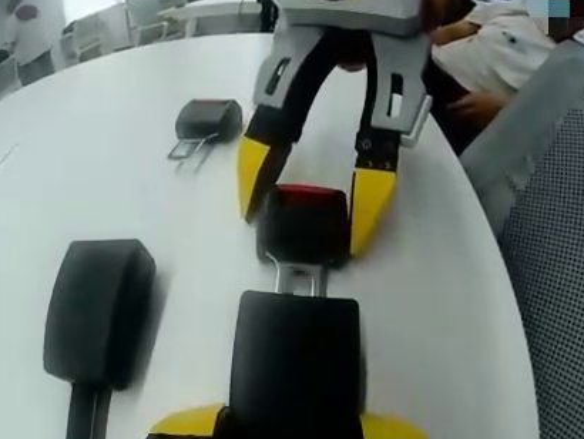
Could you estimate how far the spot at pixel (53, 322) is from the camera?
About 103 millimetres.
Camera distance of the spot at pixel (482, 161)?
About 242 millimetres.
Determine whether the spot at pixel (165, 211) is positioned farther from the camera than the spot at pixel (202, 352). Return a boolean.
True
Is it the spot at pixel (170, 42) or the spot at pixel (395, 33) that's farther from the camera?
The spot at pixel (170, 42).
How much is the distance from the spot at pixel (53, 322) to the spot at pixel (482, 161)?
About 339 millimetres.
